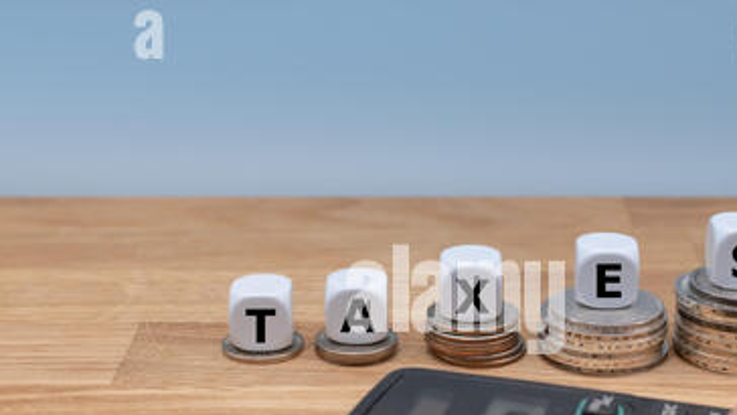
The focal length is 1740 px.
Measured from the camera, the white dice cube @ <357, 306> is 0.376 m away.
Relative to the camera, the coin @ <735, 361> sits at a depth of 0.369 m.
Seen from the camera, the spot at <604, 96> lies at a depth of 0.458 m.
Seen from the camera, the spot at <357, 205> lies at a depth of 0.470 m.
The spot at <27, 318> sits 0.399 m from the camera.
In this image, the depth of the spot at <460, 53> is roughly 0.452 m.
